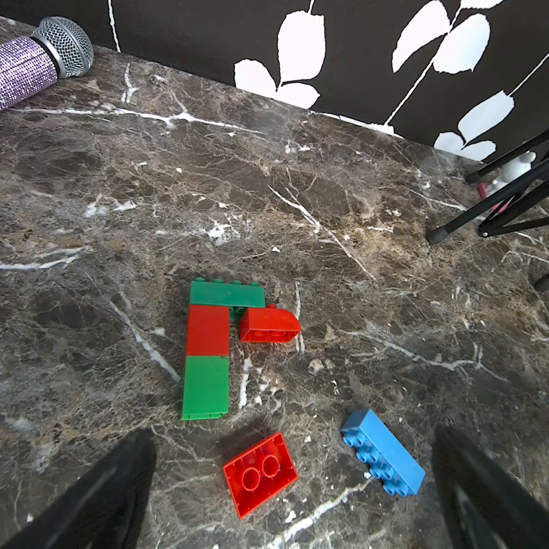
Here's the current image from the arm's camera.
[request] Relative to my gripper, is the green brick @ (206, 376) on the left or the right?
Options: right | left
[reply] left
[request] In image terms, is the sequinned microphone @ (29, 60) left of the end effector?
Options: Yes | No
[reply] Yes
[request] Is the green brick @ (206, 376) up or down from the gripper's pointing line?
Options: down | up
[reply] down
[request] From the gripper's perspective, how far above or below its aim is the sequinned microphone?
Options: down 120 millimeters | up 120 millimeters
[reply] up 120 millimeters
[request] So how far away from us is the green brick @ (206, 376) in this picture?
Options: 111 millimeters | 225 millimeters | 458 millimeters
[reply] 225 millimeters
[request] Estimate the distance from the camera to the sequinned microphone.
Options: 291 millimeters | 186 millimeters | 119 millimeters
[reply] 291 millimeters
